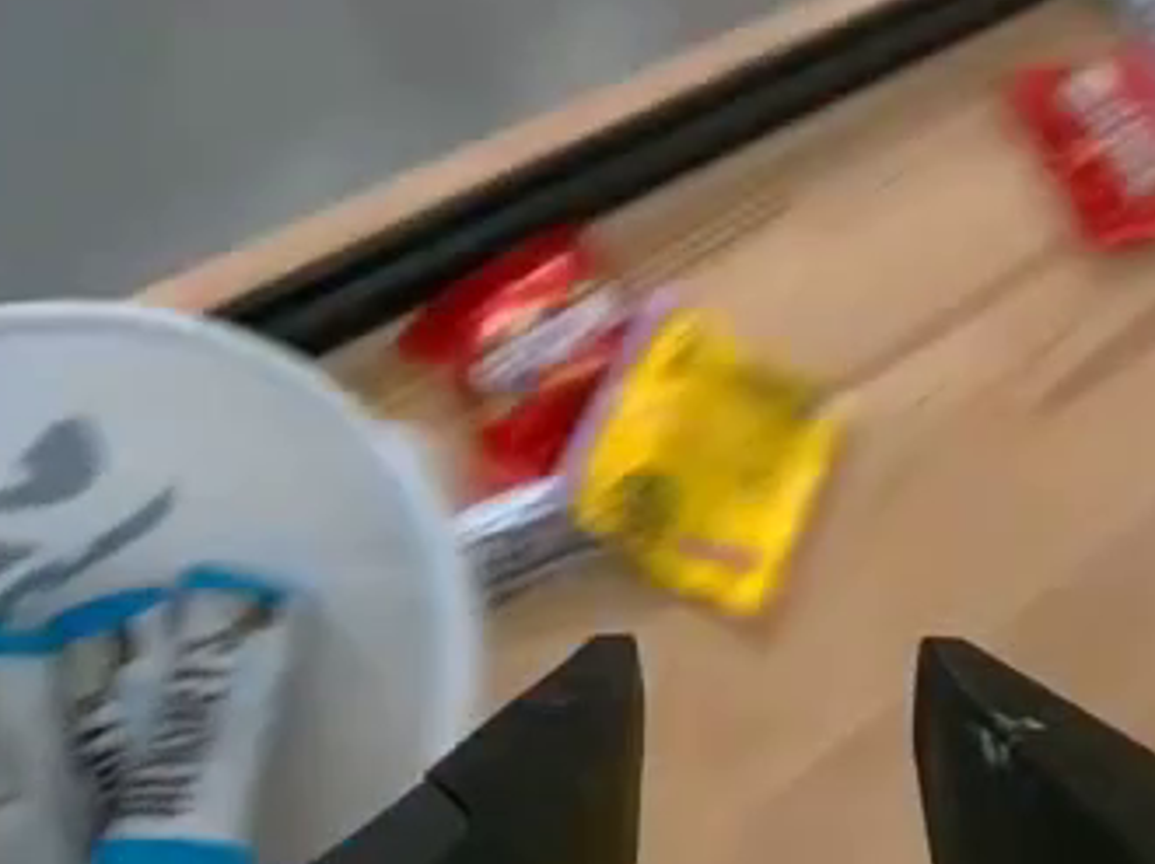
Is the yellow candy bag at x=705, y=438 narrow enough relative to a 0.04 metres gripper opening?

No.

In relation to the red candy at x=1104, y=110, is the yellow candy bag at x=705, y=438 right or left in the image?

Left.

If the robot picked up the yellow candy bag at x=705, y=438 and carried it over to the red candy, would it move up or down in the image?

Up.

